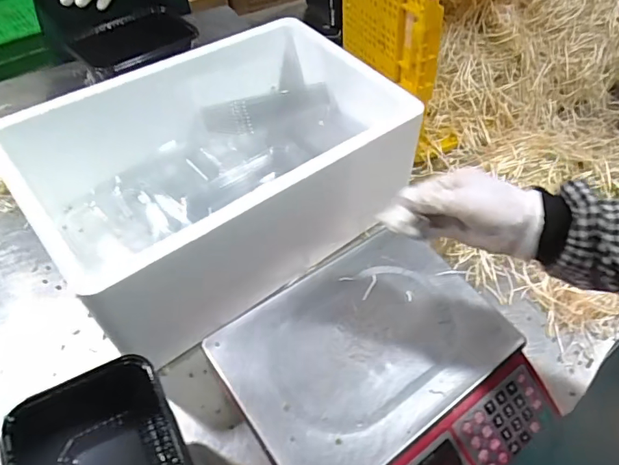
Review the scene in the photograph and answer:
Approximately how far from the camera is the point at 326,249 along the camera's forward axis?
73.6 centimetres

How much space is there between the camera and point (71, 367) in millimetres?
662

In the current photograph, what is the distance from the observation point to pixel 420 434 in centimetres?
48.3

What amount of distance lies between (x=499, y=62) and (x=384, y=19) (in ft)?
0.865

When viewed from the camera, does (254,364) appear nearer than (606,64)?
Yes

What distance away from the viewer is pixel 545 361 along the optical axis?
2.106ft

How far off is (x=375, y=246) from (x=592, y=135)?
618mm

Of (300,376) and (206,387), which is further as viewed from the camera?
(206,387)

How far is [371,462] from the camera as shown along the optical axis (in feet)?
1.529

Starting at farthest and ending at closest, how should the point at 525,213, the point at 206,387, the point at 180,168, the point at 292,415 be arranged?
the point at 180,168
the point at 206,387
the point at 292,415
the point at 525,213

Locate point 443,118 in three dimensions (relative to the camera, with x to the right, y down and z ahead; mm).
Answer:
(262, -222, 926)

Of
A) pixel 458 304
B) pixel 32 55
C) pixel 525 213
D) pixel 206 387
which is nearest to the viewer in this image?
pixel 525 213

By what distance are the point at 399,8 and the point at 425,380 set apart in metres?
0.576

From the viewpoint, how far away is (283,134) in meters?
0.784

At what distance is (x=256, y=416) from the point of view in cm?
49.6

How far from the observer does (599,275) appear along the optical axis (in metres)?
0.389

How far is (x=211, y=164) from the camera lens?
817mm

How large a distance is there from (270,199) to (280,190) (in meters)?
0.017

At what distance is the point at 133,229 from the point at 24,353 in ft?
0.672

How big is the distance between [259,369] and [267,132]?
39.9 cm

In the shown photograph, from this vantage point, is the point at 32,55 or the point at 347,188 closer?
the point at 347,188

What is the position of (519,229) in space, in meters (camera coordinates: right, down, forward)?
(0.176, -0.002, 0.391)

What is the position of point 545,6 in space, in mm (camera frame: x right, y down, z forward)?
(454, -434, 891)
